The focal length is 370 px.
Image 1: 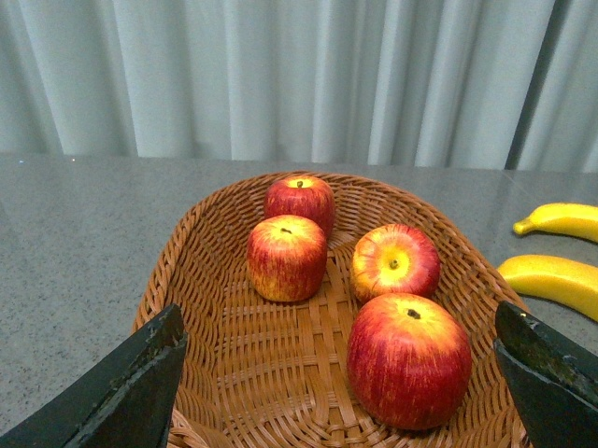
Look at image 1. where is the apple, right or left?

right

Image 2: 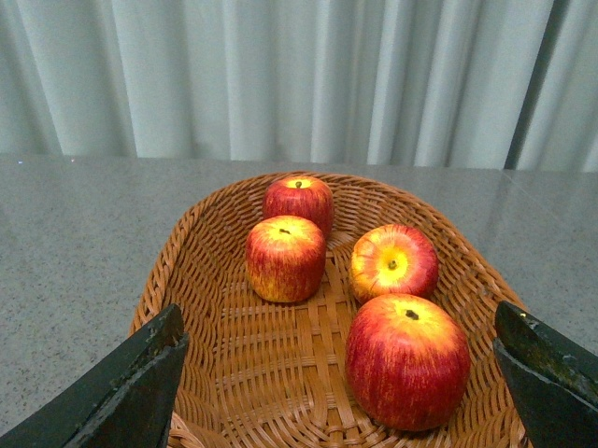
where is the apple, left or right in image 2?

right

